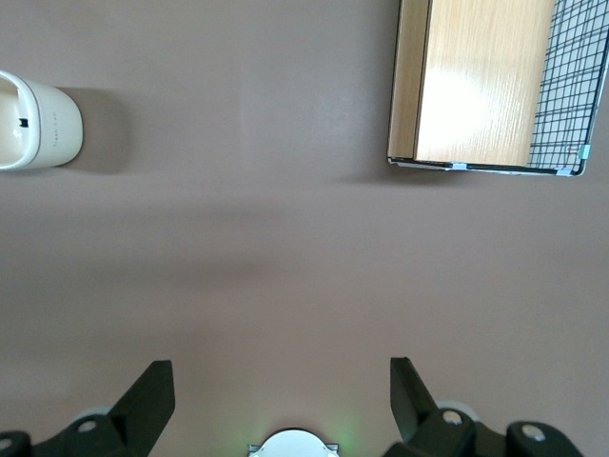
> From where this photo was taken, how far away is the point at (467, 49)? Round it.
46cm, roughly.
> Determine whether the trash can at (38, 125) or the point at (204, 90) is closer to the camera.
Pretty sure it's the trash can at (38, 125).
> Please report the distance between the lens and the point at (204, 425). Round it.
73cm.
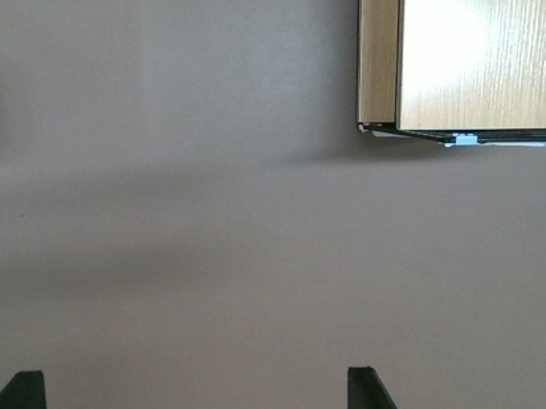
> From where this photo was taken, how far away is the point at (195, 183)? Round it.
61cm, roughly.
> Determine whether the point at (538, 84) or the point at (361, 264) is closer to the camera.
Pretty sure it's the point at (538, 84).
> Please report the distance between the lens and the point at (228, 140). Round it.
61cm.
